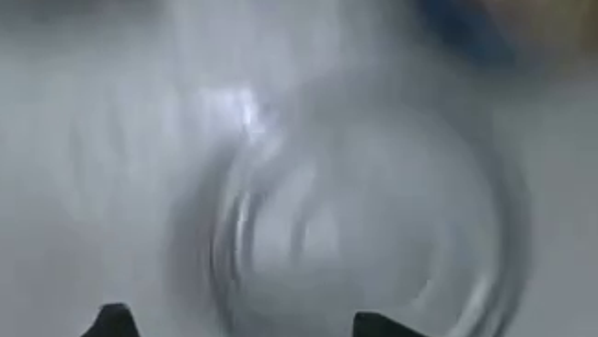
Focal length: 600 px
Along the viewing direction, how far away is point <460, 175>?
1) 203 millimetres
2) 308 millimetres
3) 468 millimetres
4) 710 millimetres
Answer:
1
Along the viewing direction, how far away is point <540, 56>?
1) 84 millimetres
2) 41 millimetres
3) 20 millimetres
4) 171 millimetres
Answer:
4
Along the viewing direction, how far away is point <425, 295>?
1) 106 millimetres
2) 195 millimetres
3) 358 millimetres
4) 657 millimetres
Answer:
2
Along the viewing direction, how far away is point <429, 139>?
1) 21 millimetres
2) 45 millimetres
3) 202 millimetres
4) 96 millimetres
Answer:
3
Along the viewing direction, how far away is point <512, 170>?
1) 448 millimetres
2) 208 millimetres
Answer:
2
